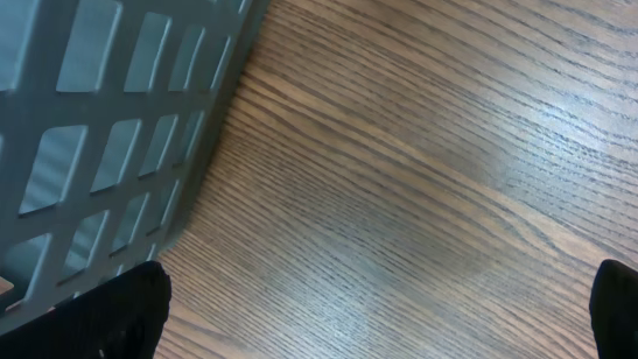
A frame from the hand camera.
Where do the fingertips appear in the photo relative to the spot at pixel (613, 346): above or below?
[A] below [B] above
[B] above
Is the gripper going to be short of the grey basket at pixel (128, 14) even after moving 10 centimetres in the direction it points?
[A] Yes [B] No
[B] No
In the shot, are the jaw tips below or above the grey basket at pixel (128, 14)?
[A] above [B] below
[B] below
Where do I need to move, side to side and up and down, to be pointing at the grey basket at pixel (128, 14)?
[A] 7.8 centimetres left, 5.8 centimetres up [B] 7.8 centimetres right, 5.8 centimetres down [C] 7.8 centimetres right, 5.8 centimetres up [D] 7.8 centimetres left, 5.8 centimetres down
[A] 7.8 centimetres left, 5.8 centimetres up
